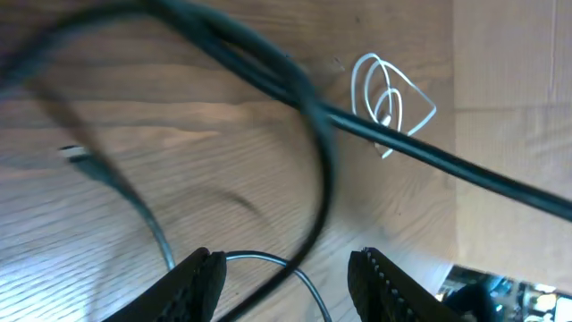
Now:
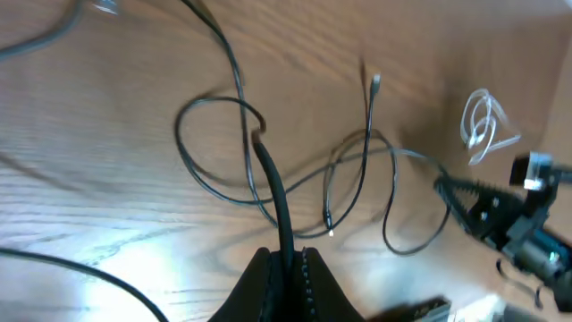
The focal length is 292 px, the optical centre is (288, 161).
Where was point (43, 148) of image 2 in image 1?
out of view
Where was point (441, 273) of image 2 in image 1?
hidden
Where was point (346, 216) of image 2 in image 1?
out of view
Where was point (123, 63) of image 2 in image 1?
out of view
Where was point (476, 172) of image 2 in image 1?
[395, 163]
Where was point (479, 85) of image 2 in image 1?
[364, 47]
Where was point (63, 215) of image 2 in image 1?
out of view
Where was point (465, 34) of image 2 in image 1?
out of view
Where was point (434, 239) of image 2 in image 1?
hidden
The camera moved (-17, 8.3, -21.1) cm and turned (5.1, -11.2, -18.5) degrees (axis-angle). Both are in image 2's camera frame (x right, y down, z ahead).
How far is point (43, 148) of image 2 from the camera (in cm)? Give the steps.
Same point in image 1: out of view, so can't triangulate
Estimated depth ≈ 22.1 cm
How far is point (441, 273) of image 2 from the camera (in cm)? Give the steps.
Same point in image 1: hidden, so can't triangulate
Estimated depth ≈ 61.7 cm
